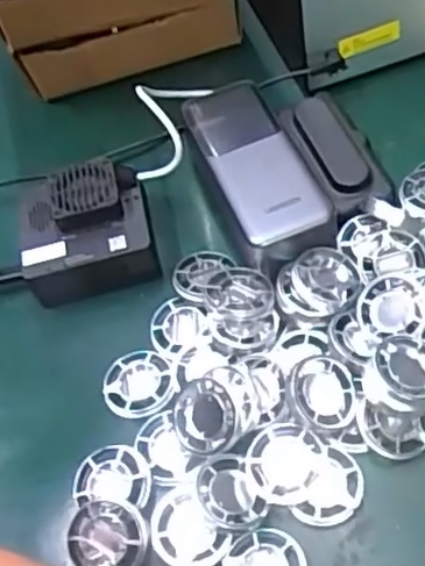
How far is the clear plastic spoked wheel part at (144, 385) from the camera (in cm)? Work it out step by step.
Edges: (102, 385), (177, 385)
True span ≈ 4.2 cm
Span in the image = 177 − 102 = 75 px
Focal length ≈ 720 px
Distance = focal length × true span / span in the image = 720 × 4.2 / 75 = 40.3 cm
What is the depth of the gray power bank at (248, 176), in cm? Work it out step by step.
Edges: (217, 91), (297, 237)
True span ≈ 10.5 cm
Span in the image = √((297 − 217)² + (237 − 91)²) = 166 px
Distance = focal length × true span / span in the image = 720 × 10.5 / 166 = 45.5 cm
